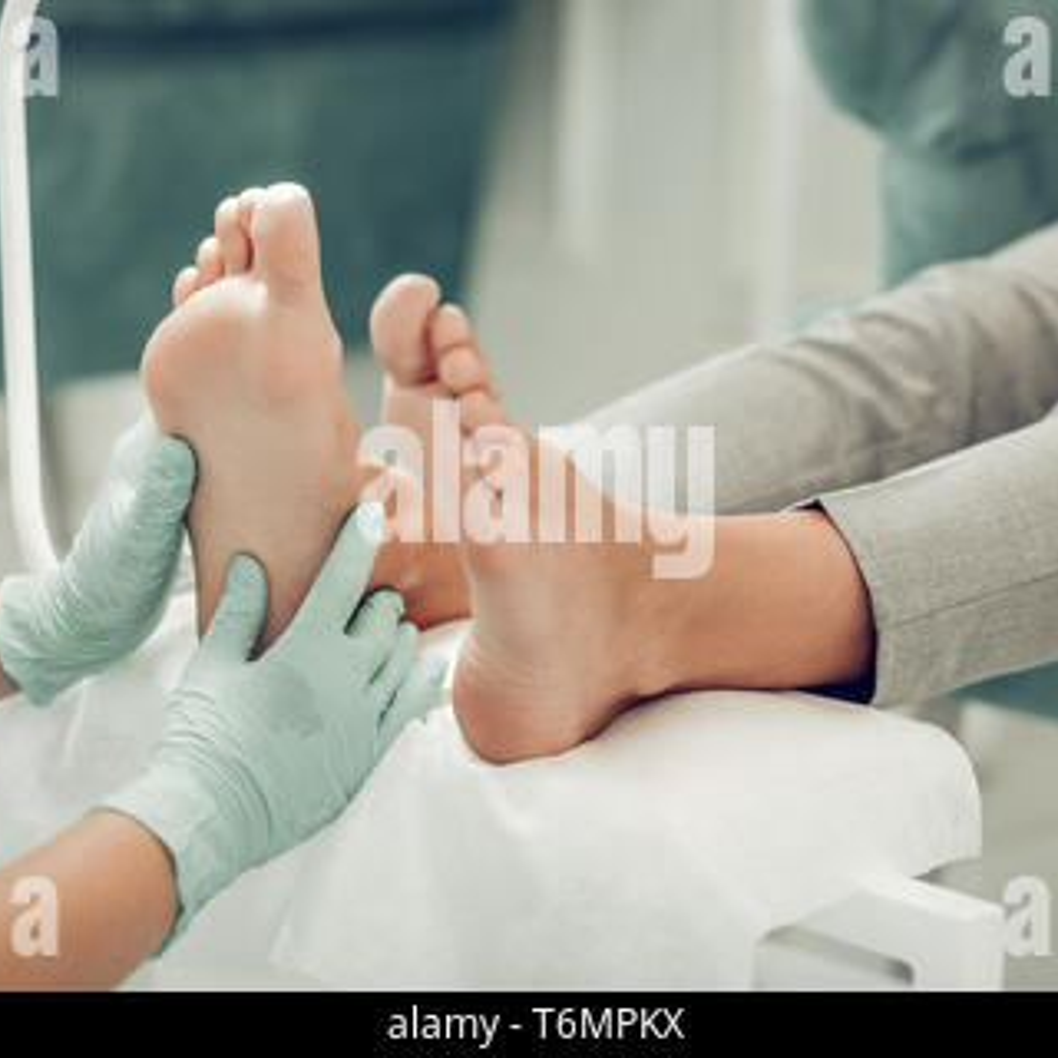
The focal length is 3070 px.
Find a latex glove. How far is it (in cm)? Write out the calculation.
Position in the image: (279, 719)
Edge pixels: (173, 934), (385, 517)
Size in pixels = sqrt((385 - 173)^2 + (934 - 517)^2) = 468 px
True size: about 21.6 cm
Distance = focal length * true size / size in pixels = 3070 * 21.6 / 468 = 141.7 cm
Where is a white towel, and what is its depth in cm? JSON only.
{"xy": [530, 834], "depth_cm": 135.6}
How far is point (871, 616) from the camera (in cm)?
145.0
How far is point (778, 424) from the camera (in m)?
1.626
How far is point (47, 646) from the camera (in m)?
1.535
